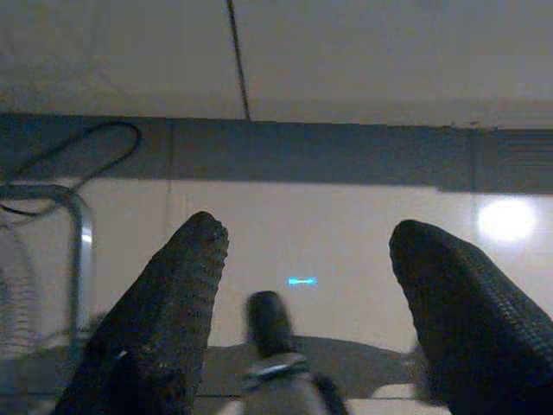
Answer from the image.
Prompt: Need to know the nearer one: the surface at (x=319, y=42) or the surface at (x=15, y=209).
[A] the surface at (x=15, y=209) [B] the surface at (x=319, y=42)
Response: B

Prompt: In terms of distance from the camera, does the surface at (x=282, y=335) exceed the surface at (x=66, y=55)?
[A] Yes [B] No
Response: A

Prompt: which of the surface at (x=209, y=194) and the surface at (x=187, y=39) does the camera see from farther away
[A] the surface at (x=209, y=194) [B] the surface at (x=187, y=39)
Response: A

